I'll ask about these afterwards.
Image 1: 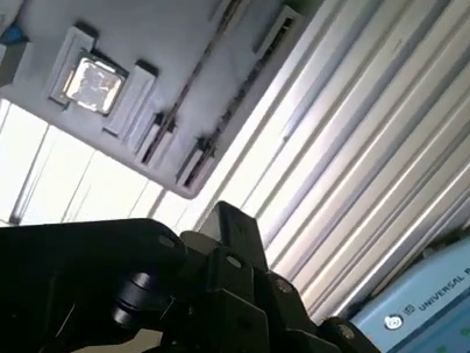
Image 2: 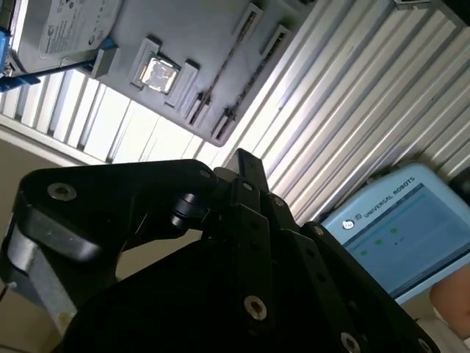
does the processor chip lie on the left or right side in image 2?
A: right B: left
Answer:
B: left
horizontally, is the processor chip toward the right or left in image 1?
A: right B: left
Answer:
B: left
